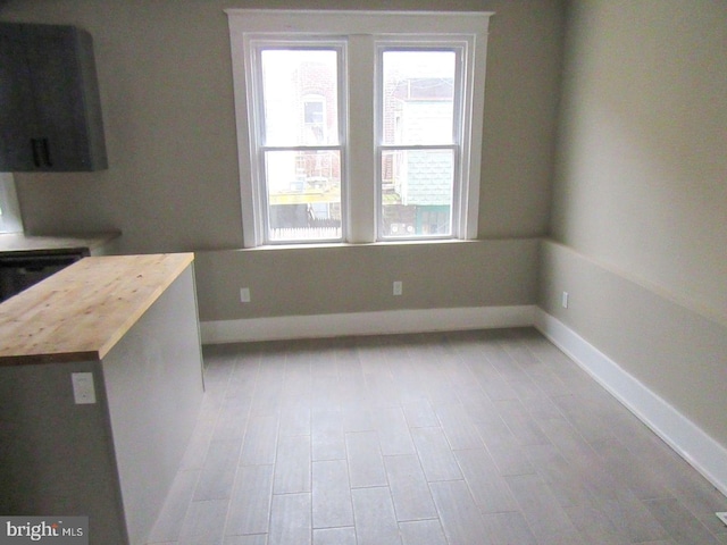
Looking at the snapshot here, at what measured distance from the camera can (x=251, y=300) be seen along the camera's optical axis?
3.95 meters

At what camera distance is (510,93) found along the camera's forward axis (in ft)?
12.7

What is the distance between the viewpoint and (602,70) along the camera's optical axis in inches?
130

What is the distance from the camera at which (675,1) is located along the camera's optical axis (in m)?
2.59

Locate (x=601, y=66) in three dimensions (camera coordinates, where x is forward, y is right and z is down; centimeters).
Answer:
(332, 156, -136)

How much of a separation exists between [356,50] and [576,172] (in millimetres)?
1831

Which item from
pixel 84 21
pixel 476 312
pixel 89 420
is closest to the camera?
pixel 89 420

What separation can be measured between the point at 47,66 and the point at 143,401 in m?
2.42

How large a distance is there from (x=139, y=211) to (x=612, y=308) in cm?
334

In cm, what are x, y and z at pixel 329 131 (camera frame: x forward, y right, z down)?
(387, -26, -108)

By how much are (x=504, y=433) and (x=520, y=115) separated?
8.03ft

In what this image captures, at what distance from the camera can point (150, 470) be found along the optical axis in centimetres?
206

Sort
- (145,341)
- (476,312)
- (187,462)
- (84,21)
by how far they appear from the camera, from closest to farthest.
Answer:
(145,341) → (187,462) → (84,21) → (476,312)

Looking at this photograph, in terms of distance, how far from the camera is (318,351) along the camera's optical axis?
3811 mm

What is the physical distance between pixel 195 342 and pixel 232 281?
1.03 m

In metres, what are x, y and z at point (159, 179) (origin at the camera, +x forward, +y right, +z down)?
(3.70, -1.50, -0.68)

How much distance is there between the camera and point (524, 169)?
4.02 metres

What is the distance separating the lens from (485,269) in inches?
163

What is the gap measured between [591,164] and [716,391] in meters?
1.74

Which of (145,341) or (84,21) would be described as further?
(84,21)

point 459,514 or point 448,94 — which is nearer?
point 459,514

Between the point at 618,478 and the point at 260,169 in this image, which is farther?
the point at 260,169

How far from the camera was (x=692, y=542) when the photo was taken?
1973 millimetres
